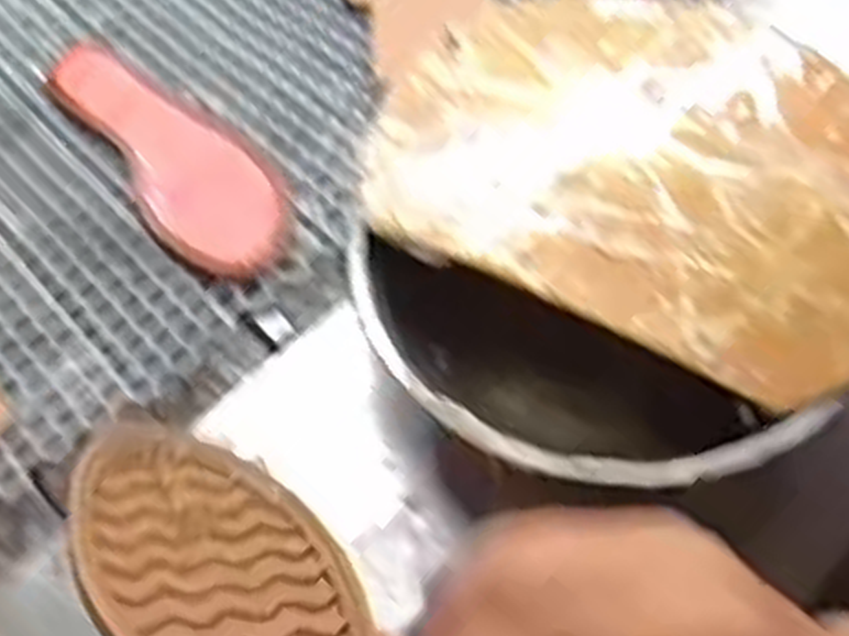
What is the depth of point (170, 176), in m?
0.647
